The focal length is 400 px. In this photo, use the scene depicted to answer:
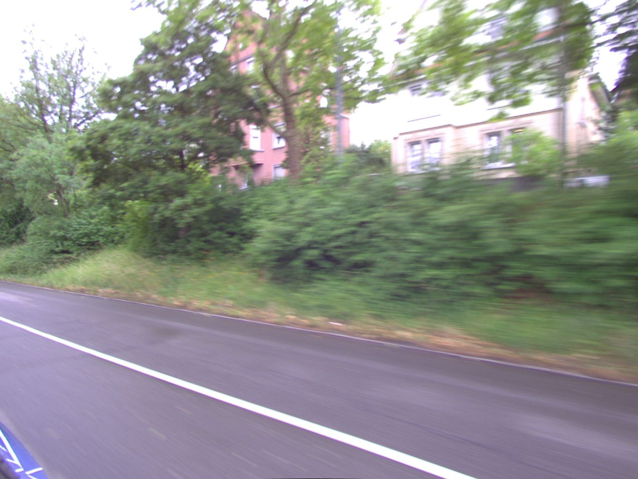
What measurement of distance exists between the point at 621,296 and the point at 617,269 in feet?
1.28

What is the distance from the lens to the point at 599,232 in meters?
5.72

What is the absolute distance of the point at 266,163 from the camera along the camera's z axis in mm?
32464

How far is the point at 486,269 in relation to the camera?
625 cm

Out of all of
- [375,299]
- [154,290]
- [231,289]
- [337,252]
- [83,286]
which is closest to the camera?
[375,299]

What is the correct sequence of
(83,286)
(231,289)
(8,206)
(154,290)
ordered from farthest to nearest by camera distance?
1. (8,206)
2. (83,286)
3. (154,290)
4. (231,289)

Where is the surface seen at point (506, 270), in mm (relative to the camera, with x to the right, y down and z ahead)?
(3104, 491, 6599)

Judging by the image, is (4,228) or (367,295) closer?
(367,295)

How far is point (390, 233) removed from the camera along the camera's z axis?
7.74 m

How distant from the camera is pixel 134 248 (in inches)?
606

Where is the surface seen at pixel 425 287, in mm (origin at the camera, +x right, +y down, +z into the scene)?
(1897, 834, 7107)

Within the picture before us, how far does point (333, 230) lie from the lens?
8295mm

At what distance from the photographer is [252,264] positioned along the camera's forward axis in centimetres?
1141

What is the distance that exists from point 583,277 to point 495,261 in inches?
48.8

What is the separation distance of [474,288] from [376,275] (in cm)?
183

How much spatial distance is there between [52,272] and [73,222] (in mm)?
3513

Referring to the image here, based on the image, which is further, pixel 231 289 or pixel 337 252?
pixel 231 289

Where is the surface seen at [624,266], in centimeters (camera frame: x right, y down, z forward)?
(401, 35, 525)

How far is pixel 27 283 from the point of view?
18.4 meters

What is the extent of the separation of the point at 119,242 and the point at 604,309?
719 inches

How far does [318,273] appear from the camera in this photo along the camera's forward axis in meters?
8.76

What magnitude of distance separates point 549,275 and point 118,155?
45.8ft

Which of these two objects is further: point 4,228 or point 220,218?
point 4,228
